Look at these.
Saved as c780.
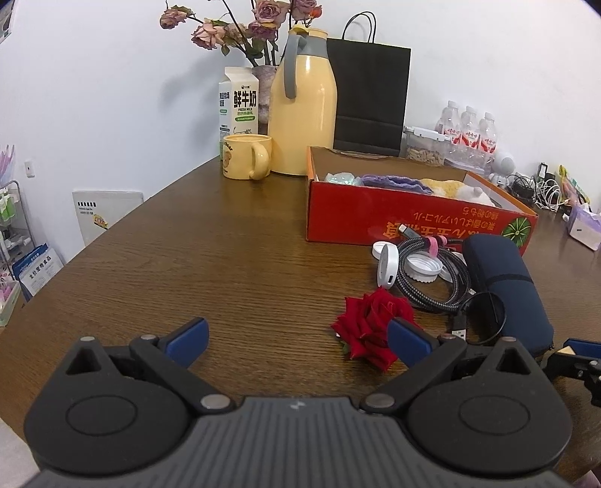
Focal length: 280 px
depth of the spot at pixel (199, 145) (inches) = 31.0
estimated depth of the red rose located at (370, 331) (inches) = 6.7
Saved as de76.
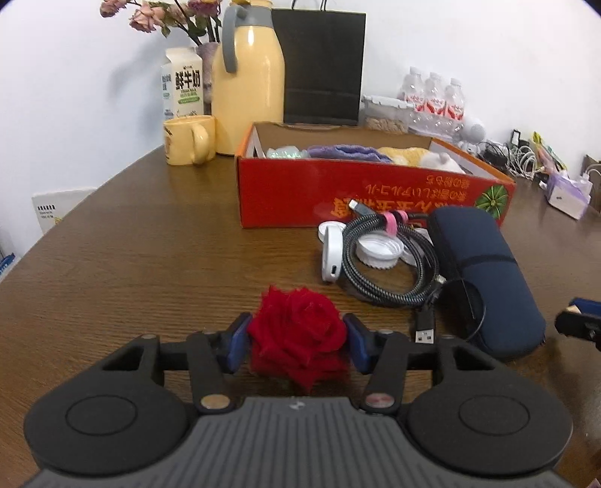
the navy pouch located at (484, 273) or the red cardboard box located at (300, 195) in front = navy pouch
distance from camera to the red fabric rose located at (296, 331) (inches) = 4.8
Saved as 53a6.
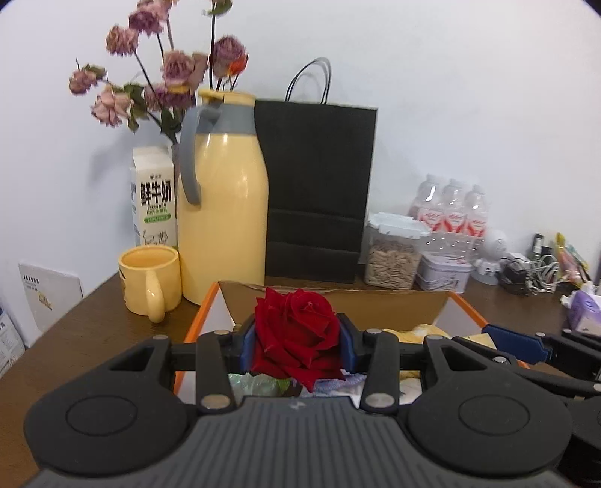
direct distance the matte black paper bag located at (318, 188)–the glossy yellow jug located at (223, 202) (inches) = 7.6
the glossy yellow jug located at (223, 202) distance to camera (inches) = 14.0
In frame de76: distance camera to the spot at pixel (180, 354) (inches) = 3.6
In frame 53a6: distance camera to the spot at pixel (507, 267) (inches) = 22.6
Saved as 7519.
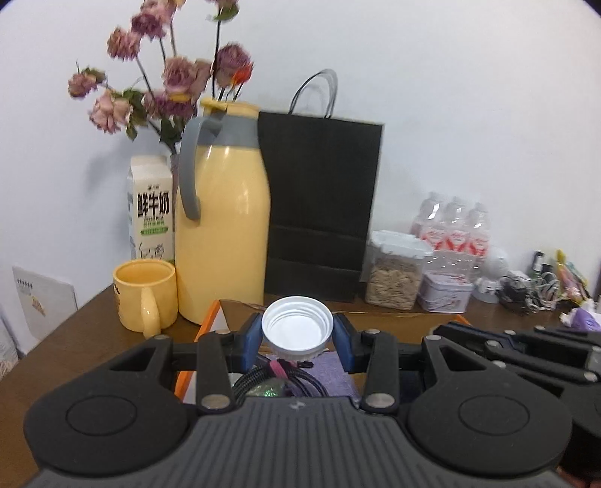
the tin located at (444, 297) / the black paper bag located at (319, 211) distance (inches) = 11.6
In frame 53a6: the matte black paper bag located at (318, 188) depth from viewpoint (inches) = 19.1
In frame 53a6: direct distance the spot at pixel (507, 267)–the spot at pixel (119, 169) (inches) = 40.3
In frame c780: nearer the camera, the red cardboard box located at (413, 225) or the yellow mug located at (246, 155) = red cardboard box
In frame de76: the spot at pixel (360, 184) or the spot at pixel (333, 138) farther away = spot at pixel (333, 138)
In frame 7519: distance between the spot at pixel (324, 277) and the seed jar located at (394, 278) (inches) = 5.0
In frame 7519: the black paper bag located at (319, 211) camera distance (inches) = 18.9
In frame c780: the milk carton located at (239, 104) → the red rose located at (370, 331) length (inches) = 22.3
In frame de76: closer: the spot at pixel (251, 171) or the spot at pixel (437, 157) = spot at pixel (251, 171)
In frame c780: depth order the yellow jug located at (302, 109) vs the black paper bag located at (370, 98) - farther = black paper bag
